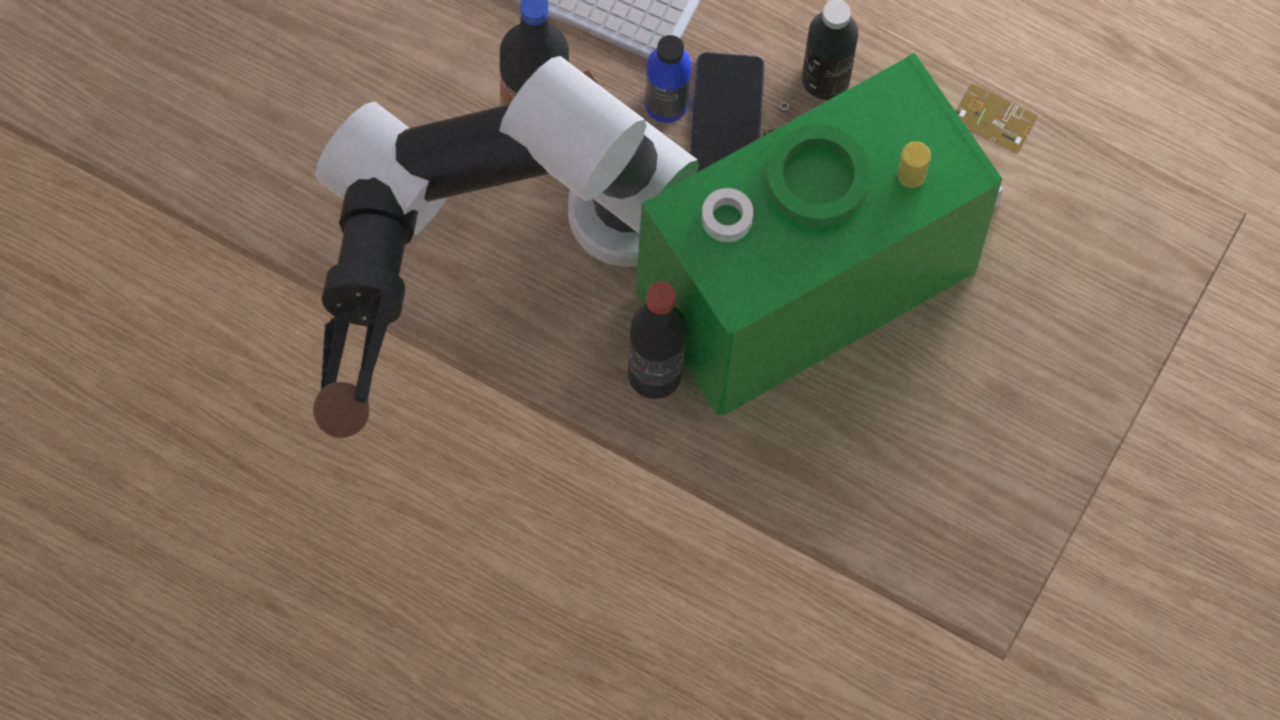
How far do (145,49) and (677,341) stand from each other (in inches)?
29.07

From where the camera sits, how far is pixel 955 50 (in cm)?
527.6

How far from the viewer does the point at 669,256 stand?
413.6 centimetres

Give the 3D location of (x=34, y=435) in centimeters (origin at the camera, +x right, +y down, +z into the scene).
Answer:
(-78.0, 9.7, 504.4)

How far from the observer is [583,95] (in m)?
3.952

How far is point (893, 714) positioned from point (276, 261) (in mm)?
1081

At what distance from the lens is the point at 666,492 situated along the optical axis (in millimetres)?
5038

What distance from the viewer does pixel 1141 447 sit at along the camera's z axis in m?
5.077

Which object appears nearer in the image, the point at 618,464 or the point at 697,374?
the point at 697,374

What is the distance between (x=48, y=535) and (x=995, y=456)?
1344 mm

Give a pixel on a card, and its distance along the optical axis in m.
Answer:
(995, 118), 4.447 m

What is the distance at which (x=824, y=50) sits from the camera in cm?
433.8

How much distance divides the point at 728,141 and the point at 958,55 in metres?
0.929

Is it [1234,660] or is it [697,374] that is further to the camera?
[1234,660]

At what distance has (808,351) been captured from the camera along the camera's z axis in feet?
14.040

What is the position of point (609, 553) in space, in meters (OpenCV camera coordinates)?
(-0.039, 0.247, 5.006)

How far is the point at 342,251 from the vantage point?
4016mm
